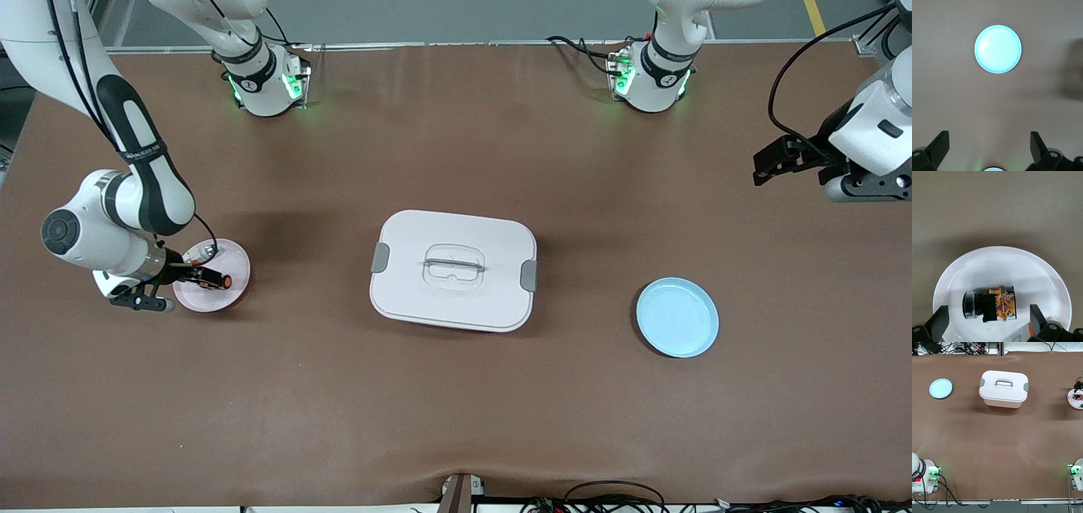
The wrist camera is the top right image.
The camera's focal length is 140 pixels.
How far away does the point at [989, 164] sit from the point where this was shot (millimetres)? 687 millimetres.
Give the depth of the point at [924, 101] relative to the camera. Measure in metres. 0.630 metres.
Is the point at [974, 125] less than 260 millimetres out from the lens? Nope.
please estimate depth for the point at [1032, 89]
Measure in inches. 23.3 inches.
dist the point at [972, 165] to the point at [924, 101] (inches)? 15.7 inches.
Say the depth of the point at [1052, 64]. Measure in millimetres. 563 millimetres.
